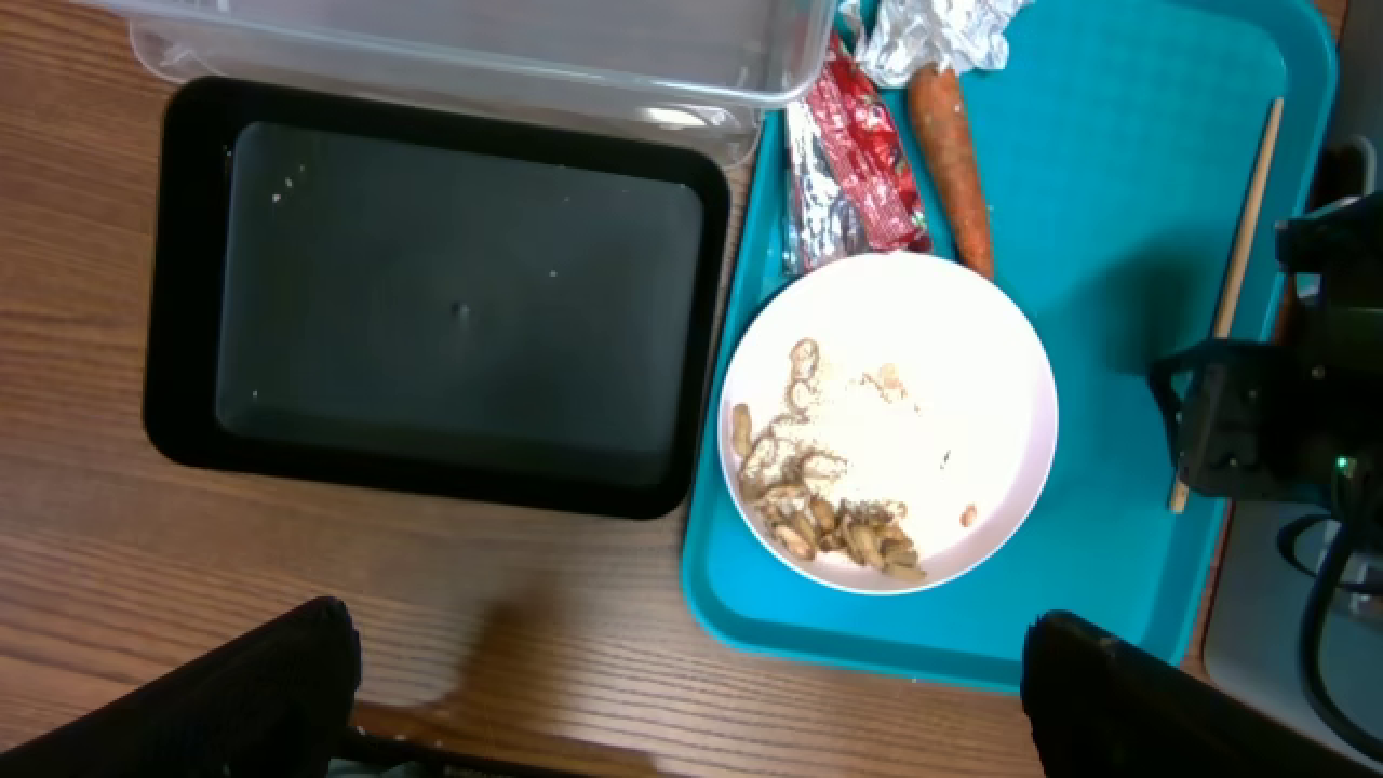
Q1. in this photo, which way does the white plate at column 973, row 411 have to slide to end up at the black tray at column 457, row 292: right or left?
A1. left

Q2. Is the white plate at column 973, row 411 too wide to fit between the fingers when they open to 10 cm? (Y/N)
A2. Y

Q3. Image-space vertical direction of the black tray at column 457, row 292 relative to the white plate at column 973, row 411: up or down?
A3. up

